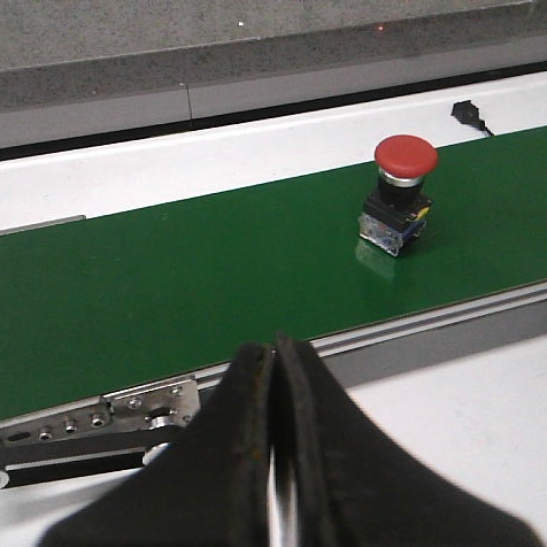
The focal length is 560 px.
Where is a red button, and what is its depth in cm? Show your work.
Pixel: (403, 155)
Edges: (375, 156), (437, 156)
Size in the image = 437 - 375 = 62 px
Physical size ≈ 3.7 cm
Depth = focal length · physical size / size in the image = 560 · 3.7 / 62 = 33.4 cm
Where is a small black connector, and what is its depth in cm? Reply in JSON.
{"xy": [465, 112], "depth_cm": 62.0}
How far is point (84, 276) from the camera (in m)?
0.385
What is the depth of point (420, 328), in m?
0.371
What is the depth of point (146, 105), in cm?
57.8
